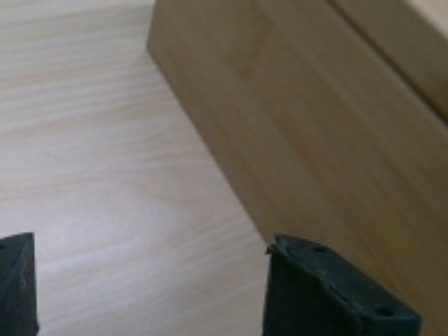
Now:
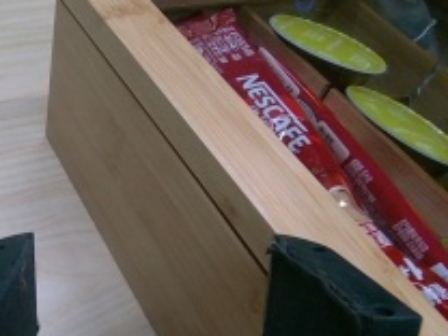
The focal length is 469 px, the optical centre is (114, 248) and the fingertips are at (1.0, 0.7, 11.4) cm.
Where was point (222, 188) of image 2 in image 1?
[442, 69]
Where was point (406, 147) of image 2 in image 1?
out of view
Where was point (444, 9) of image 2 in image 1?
out of view
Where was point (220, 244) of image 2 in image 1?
[421, 145]
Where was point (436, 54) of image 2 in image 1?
out of view
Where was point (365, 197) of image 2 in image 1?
out of view
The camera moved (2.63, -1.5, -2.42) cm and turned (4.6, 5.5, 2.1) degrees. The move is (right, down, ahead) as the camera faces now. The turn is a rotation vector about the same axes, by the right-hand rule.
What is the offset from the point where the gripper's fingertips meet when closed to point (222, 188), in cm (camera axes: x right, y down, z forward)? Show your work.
In image 1: (442, 69)
Lens distortion: small
Corrected for the turn = (442, 69) rotated by (-4.6, -5.5, -2.1) degrees = (366, 110)
Disparity in x = 366 - 222 = 144 px
Pixels from centre = 366 - 114 = 252 px
Depth = (focal length · move right - pixels from centre · move ahead) / disparity = (469 · 2.63 - 252 · (-2.42)) / 144 = (1233.47 - (-609.84)) / 144 = 1843.31 / 144 = 12.8 cm
Right of the camera = (x - centre x) · depth / focal length = (222 - 114) · 12.8 / 469 = 2.9 cm
Down from the camera = (y - centre y) · depth / focal length = (188 - 248) · 12.8 / 469 = -1.6 cm
Offset = (right, down, depth) - fingertips = (2.9, -1.6, 12.8) - (1.0, 0.7, 11.4) = (1.9, -2.3, 1.4) cm
Between the fingers? no
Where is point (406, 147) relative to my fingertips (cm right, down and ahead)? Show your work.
In image 1: out of view, so can't triangulate
Depth by eye ≈ 16.3 cm
Right of the camera = (x - centre x) · depth / focal length = (406 - 114) · 16.3 / 469 = 10.1 cm
Down from the camera = (y - centre y) · depth / focal length = (147 - 248) · 16.3 / 469 = -3.5 cm
Offset = (right, down, depth) - fingertips = (10.1, -3.5, 16.3) - (1.0, 0.7, 11.4) = (9.1, -4.2, 4.9) cm
Between the fingers? no
